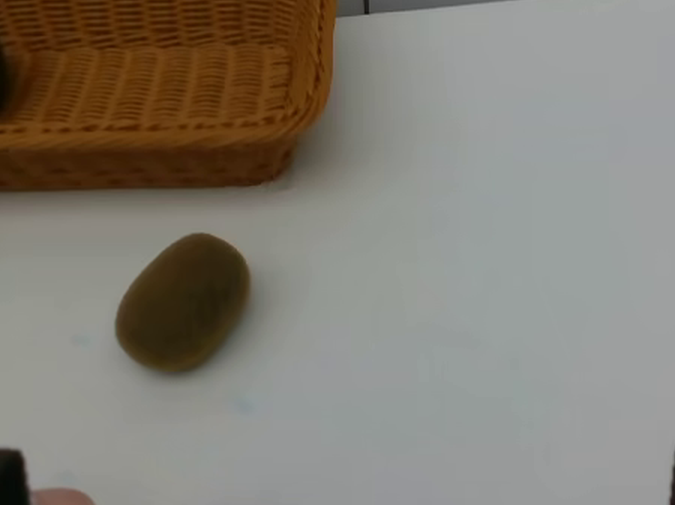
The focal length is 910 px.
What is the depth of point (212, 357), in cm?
46.9
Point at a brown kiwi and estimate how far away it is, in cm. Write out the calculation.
Position in the image: (182, 301)
Edge pixels: (132, 358), (238, 252)
Apparent size = √((238 − 132)² + (358 − 252)²) = 150 px
Real size ≈ 7.8 cm
Distance from the camera = focal length × real size ÷ apparent size = 910 × 7.8 ÷ 150 = 47.3 cm
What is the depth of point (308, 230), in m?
0.527
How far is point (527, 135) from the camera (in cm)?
56.7
